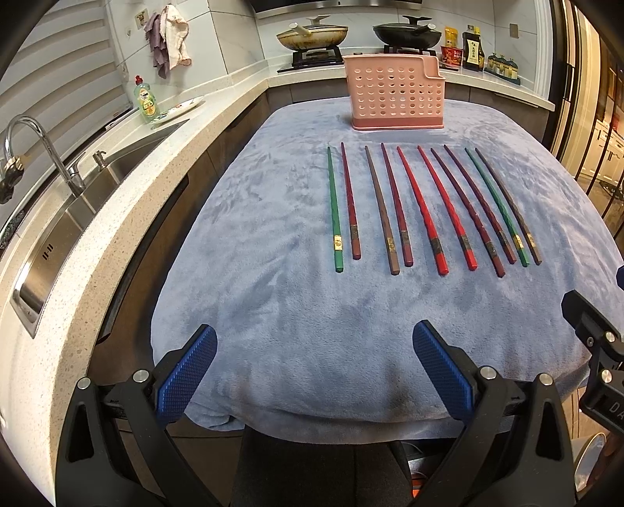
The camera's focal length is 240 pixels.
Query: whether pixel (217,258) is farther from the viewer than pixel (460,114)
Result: Nope.
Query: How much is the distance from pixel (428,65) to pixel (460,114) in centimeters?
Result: Around 17.0 cm, point to point.
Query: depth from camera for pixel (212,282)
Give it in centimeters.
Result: Roughly 23.2 cm.
